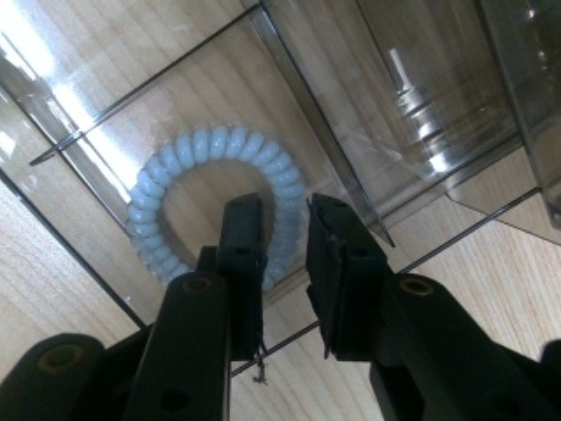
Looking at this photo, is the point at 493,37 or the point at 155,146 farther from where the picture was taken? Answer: Comparing how far the point at 493,37 and the point at 155,146 are from the camera, the farther is the point at 155,146.
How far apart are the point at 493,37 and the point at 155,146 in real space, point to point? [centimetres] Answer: The point at 493,37 and the point at 155,146 sit about 8.3 cm from each other.
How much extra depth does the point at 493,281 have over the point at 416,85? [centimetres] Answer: The range offset of the point at 493,281 beyond the point at 416,85 is 3.4 cm.
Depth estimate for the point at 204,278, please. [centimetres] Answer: The camera's distance to the point at 204,278 comes out to 7.1 cm.
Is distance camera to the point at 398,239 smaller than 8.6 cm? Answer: nope
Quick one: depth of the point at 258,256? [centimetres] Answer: The camera is separated from the point at 258,256 by 7.8 cm.
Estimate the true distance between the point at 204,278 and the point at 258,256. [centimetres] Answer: Measured point to point, the point at 204,278 and the point at 258,256 are 1.2 cm apart.
